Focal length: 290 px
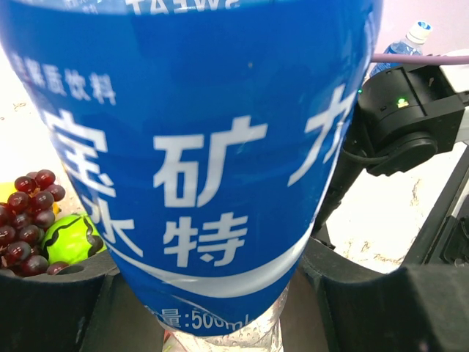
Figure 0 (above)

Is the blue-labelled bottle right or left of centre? right
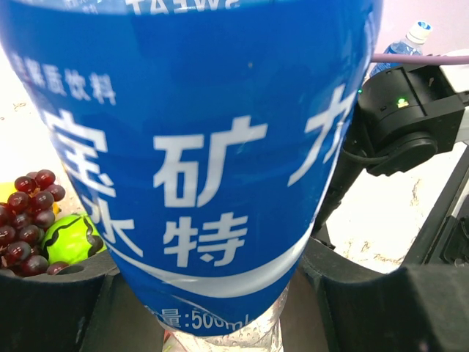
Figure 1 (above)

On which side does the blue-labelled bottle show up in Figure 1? right
